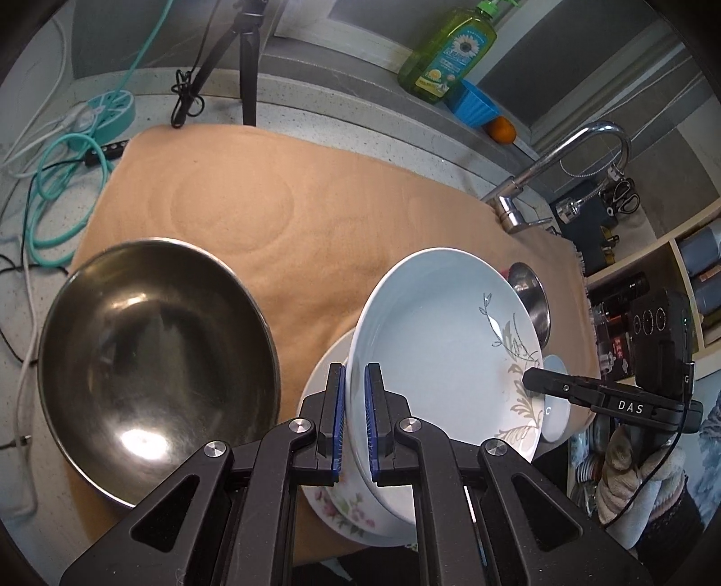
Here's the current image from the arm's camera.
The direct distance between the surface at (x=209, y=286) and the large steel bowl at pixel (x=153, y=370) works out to 2.5 inches.
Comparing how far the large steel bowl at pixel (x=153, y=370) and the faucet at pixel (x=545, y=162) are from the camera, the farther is the faucet.
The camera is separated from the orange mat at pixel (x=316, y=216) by 10.2 inches.
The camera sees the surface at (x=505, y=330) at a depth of 7.8 inches.
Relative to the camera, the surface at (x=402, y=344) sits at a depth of 6.3 inches.
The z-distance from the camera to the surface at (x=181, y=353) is 5.5 inches.
